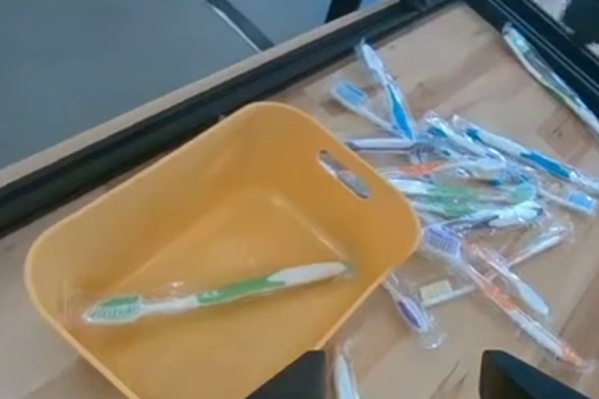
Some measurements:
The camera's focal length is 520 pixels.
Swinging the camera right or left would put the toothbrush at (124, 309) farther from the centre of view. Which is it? right
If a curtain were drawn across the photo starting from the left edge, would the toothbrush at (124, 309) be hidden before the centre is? yes
